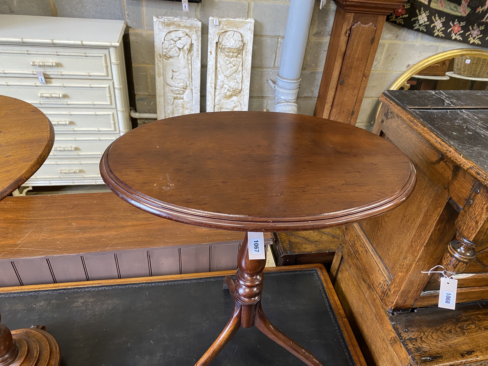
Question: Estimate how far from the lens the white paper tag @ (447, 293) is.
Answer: 83.8 centimetres

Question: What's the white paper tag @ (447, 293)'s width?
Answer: 3.1 centimetres

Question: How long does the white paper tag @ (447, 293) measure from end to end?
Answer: 5.9 centimetres

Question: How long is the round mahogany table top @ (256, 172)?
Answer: 55.9 centimetres

